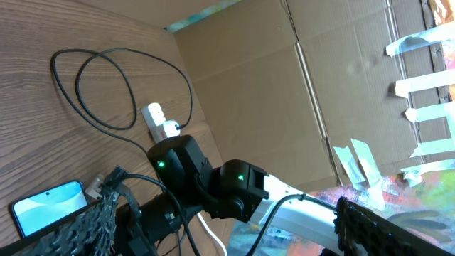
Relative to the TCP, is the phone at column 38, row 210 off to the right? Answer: nope
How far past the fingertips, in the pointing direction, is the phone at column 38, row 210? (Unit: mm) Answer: 154 mm
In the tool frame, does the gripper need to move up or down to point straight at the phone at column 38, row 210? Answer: down
